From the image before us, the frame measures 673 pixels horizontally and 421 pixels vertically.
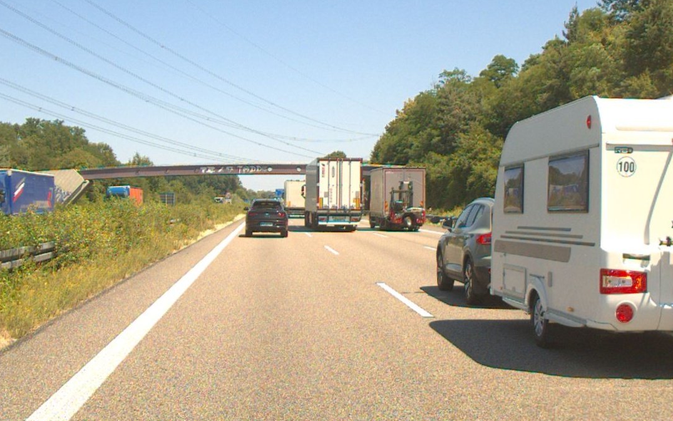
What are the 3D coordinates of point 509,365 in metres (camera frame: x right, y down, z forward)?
(1.66, 1.42, 9.82)

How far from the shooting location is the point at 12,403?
7585 millimetres

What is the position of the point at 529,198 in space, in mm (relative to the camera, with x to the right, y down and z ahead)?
(2247, -139, 11911)

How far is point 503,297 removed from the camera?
1467 centimetres

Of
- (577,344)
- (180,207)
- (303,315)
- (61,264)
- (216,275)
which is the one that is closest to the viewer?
(577,344)

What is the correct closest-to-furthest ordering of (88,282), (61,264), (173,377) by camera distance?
(173,377) < (88,282) < (61,264)

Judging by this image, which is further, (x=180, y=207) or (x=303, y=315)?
(x=180, y=207)

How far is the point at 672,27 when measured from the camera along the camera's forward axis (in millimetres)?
59074

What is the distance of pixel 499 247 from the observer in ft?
47.5

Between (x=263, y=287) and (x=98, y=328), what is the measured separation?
673cm

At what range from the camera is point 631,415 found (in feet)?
24.9

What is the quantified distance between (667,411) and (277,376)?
3.27 meters

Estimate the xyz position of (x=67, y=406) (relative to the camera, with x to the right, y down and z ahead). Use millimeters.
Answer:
(-2032, 1410, 7558)

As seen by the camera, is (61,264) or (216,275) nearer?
(61,264)

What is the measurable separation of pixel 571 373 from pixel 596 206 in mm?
1505

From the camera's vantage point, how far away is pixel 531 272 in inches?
462

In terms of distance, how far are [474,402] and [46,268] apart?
9.79m

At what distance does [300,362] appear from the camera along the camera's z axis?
9.90m

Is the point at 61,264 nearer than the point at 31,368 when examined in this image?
No

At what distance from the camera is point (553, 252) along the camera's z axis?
10.9 metres

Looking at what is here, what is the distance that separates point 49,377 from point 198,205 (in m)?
51.4

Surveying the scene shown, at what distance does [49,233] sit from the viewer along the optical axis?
18.6 m

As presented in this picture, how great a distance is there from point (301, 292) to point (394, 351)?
23.1ft
